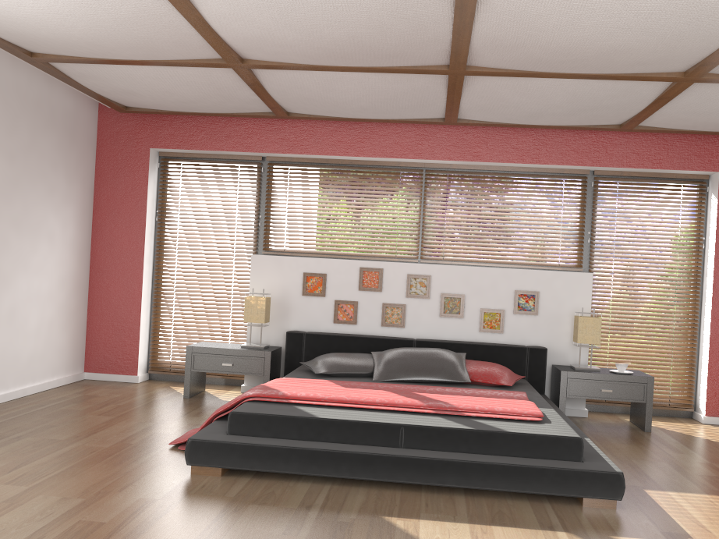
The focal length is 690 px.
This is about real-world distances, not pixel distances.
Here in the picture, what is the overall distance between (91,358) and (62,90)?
233 centimetres

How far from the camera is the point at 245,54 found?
169 inches

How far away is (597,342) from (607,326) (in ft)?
2.11

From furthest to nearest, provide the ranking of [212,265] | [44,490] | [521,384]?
[212,265], [521,384], [44,490]

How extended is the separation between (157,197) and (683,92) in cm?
445

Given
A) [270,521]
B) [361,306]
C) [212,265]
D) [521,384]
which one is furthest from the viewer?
[212,265]

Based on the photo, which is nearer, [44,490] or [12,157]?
[44,490]

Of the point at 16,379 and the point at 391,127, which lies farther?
the point at 391,127

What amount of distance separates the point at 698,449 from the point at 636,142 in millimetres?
2550

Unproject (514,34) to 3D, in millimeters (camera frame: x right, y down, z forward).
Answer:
(793, -1202, 3547)

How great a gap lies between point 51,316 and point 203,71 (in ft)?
8.13

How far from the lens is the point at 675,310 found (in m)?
5.97

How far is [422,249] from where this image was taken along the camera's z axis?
20.2ft

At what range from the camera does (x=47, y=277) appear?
5589 mm

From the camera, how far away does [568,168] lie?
597 cm

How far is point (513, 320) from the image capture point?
18.9ft

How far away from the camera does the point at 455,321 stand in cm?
582

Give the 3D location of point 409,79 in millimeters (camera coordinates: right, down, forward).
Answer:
(325, -1240, 4542)

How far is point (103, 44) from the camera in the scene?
13.3 ft

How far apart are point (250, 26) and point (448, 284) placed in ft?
9.53

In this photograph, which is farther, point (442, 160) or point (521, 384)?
point (442, 160)

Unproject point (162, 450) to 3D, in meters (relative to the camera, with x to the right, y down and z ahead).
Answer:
(-1.13, 1.04, 3.98)

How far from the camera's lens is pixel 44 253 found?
18.1 ft
